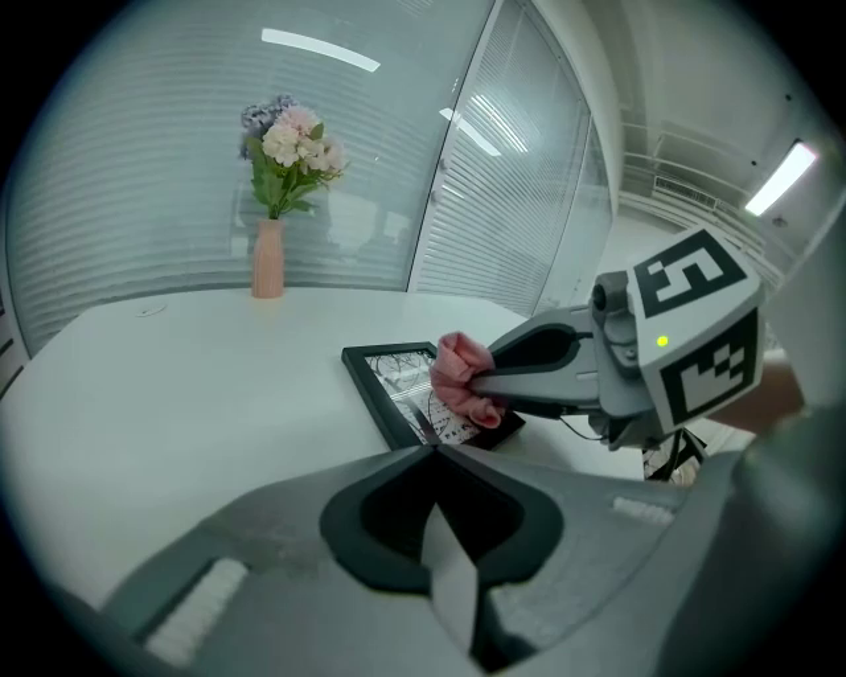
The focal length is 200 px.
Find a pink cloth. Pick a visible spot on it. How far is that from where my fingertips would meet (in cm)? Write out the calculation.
Where the fingertips would meet: pixel (438, 432), depth ≈ 11.0 cm
Pink cloth: pixel (463, 358), depth ≈ 15.5 cm
Ahead = object depth - fingertip depth = 15.5 - 11.0 = 4.5 cm
Right of the fingertips ≈ 2.2 cm
Down from the fingertips ≈ -3.9 cm
Distance = √(ahead² + right² + down²) = √(4.5² + 2.2² + (-3.9)²) = 6.3 cm
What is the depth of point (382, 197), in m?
0.405
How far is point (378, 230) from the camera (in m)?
0.443
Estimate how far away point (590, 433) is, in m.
0.192
